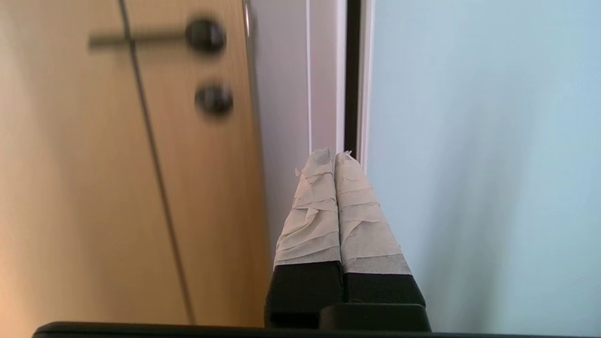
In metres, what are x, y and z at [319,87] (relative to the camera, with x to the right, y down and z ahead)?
(0.028, -0.147, 0.508)

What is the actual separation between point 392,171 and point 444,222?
0.165 m

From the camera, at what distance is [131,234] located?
465 millimetres

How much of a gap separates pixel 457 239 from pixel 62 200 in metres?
0.727

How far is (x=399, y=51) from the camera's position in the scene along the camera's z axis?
52.5 cm

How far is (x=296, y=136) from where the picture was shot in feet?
1.772

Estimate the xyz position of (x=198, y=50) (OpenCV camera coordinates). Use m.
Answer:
(-0.126, -0.151, 0.369)

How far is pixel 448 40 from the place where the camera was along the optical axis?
0.511 meters

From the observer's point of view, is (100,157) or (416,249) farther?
(416,249)

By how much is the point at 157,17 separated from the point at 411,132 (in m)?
0.449

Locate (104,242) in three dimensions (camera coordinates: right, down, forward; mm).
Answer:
(-307, 104, 474)

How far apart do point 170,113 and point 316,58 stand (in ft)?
0.791

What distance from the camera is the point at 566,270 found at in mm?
659

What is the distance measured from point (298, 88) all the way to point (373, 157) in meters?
0.208

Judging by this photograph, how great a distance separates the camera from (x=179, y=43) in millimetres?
368

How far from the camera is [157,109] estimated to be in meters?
0.397

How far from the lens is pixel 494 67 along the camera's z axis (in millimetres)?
519

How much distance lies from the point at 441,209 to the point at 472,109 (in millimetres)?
208

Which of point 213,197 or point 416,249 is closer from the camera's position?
point 213,197

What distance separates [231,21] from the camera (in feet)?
1.169
